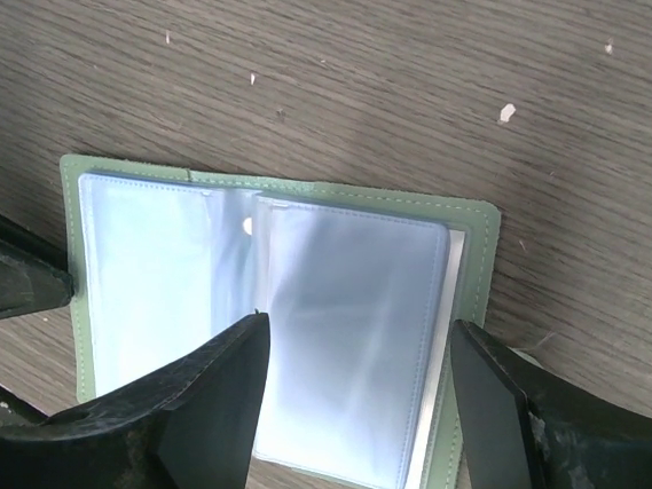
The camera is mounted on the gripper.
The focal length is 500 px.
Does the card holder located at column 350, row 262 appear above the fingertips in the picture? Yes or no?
yes
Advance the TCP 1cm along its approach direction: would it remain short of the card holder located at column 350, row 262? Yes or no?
yes
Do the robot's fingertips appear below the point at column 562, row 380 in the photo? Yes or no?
no
